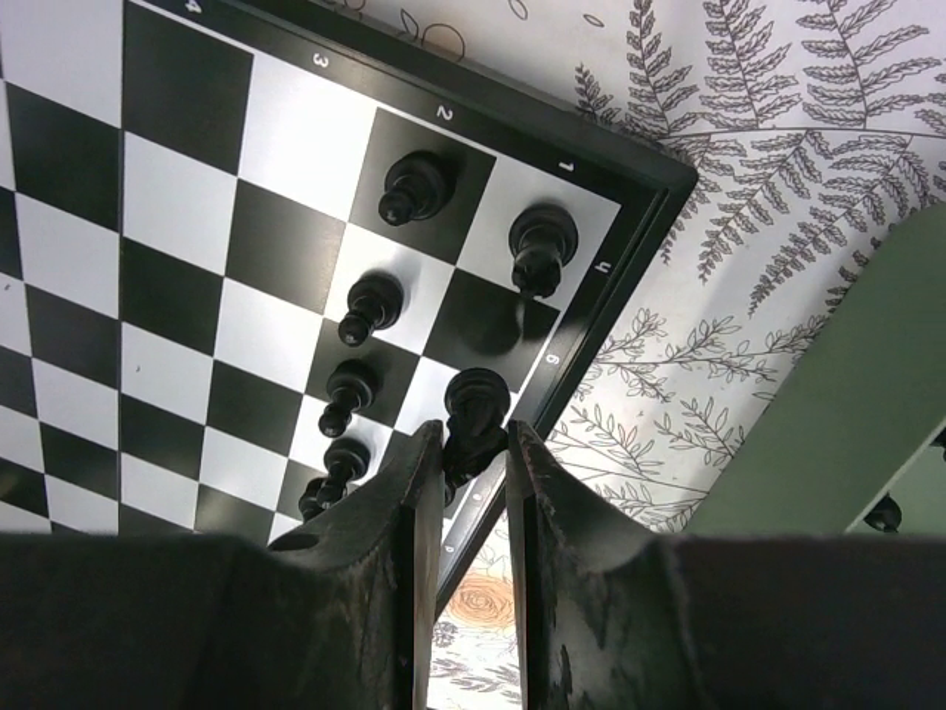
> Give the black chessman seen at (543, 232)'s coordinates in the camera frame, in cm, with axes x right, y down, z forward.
(1.5, -3.1, 13.9)
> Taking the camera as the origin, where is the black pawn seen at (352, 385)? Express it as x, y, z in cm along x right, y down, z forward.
(-3.9, 0.7, 17.8)
